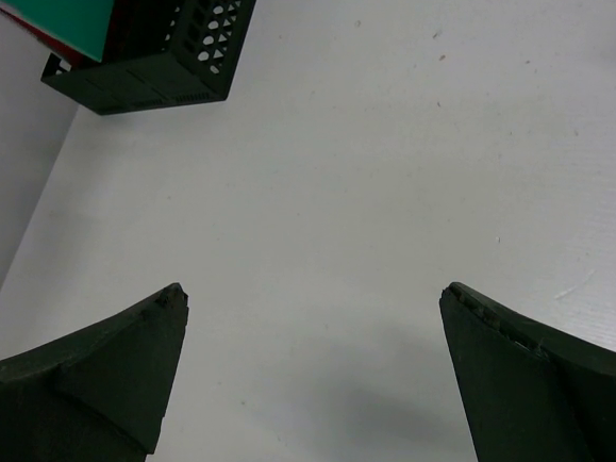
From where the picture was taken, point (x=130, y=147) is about 55.2 centimetres away.
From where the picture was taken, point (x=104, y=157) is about 57.5 centimetres away.
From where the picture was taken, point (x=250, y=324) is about 37.3 centimetres away.
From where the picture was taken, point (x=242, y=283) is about 39.1 centimetres away.
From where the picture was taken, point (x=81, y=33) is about 48.1 centimetres away.
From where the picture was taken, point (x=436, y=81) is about 35.3 centimetres away.
